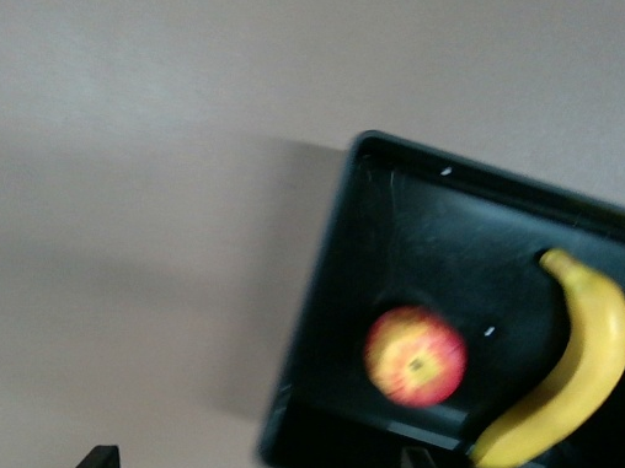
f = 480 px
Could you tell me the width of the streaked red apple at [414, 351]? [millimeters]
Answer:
76 mm
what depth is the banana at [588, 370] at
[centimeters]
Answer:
36.1 cm
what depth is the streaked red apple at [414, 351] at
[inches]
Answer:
13.5 in
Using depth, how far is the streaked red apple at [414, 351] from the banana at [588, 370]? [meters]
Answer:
0.141 m
